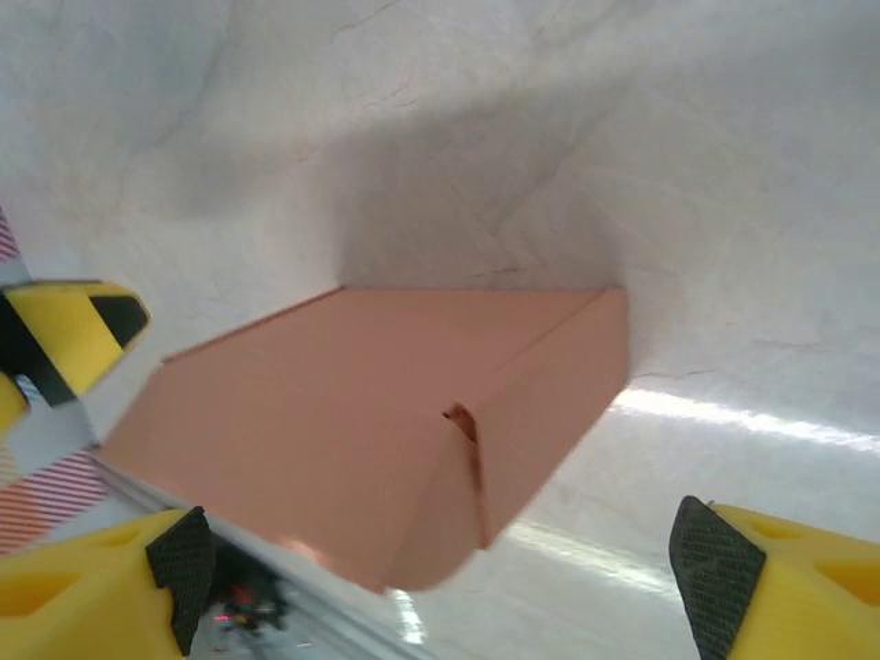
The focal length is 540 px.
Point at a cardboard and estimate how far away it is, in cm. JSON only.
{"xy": [371, 429], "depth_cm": 13.6}
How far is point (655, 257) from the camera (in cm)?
18.5
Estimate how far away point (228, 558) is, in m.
0.522
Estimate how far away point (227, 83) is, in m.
0.286
